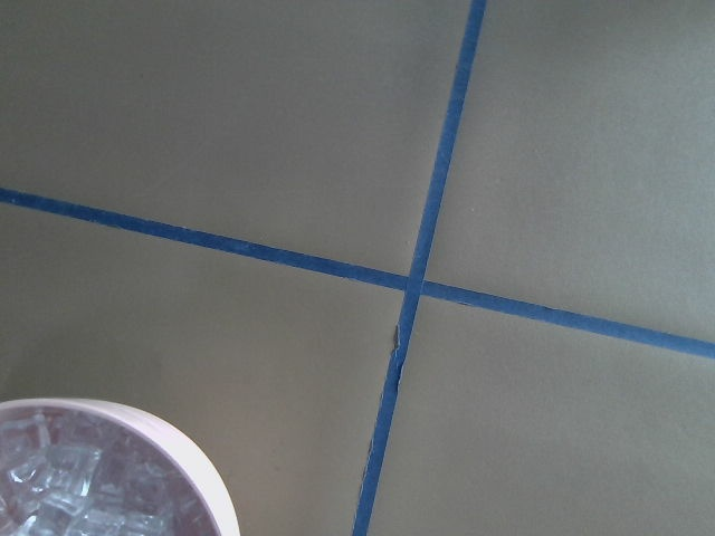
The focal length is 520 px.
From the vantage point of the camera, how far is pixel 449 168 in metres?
0.351

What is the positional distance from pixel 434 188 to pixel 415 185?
0.013 meters

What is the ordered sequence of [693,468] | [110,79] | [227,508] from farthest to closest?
[110,79] > [693,468] > [227,508]

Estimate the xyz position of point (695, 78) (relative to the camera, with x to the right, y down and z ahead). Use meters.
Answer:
(0.226, -0.126, 0.345)

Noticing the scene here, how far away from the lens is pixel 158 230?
36.0cm

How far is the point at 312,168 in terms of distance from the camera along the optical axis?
356 millimetres

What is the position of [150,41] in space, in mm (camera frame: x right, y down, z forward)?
(-148, -159, 366)

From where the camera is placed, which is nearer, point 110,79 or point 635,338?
point 635,338

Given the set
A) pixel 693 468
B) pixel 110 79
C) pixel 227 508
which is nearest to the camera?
pixel 227 508

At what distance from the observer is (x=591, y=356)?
0.341 meters

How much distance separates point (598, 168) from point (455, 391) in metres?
0.178

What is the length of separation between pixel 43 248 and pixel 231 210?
13.7cm

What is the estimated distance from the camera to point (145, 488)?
29.8cm

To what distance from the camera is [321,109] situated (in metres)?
0.357

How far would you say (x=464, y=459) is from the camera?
1.126 feet

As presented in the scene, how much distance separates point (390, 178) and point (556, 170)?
11.2cm

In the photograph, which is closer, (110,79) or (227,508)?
(227,508)

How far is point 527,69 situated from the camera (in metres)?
0.351

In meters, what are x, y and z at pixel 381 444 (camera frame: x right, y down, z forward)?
(0.015, 0.120, 0.346)

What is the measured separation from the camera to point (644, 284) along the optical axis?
0.341 metres

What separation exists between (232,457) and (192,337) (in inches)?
3.37

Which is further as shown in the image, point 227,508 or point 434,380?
point 434,380

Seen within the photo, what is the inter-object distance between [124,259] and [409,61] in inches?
9.46
